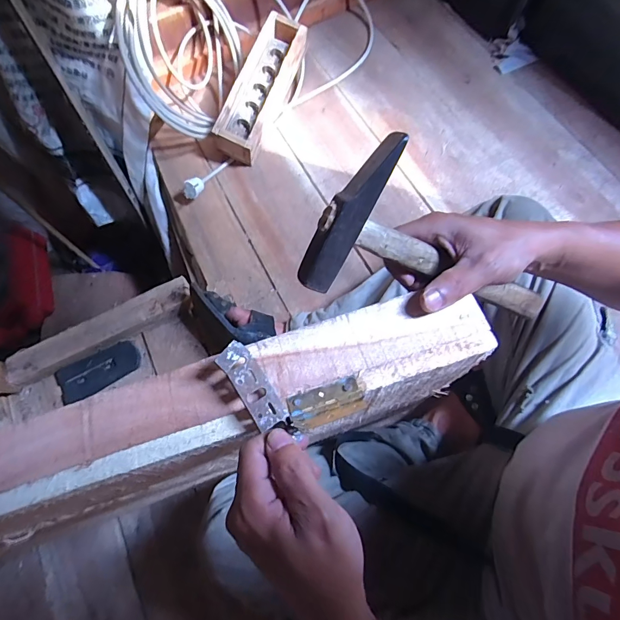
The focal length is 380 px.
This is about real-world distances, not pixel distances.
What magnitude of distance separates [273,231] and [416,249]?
20.58 inches

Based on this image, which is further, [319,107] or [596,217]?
[319,107]

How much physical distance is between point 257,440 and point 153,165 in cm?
81.0

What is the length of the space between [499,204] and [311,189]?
1.253 ft

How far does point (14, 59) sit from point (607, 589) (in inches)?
41.61

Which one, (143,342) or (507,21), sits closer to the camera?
(143,342)

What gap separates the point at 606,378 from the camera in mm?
487

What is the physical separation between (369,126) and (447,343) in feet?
2.354

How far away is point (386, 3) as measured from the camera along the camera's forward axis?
937mm

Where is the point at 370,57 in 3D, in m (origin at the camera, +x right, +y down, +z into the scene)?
(0.140, -0.586, 0.888)

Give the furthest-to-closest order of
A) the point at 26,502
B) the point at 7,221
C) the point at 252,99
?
the point at 7,221
the point at 252,99
the point at 26,502

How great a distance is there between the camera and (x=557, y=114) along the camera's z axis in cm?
80.0

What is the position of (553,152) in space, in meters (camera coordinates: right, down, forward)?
(0.489, -0.315, 0.769)

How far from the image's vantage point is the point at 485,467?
468 millimetres

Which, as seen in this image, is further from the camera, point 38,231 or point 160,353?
point 38,231

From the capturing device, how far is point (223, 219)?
0.806m

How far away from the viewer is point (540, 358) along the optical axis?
51.1 cm

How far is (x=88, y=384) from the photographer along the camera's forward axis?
2.270ft

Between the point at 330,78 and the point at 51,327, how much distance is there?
1.014m

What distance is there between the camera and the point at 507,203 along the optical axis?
0.552 metres

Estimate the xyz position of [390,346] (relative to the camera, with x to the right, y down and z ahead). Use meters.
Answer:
(0.058, 0.026, 0.278)

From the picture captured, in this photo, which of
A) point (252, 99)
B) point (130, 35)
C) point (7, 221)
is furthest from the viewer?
point (7, 221)

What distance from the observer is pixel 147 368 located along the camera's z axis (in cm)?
70.1
